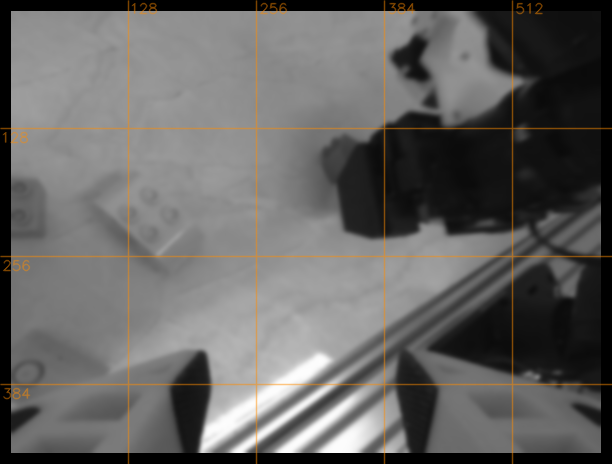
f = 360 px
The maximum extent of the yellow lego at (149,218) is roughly 6 cm.
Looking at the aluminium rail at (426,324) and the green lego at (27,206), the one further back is the aluminium rail.
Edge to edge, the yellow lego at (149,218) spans 3 cm.
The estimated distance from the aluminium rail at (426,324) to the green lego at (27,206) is 31 cm.
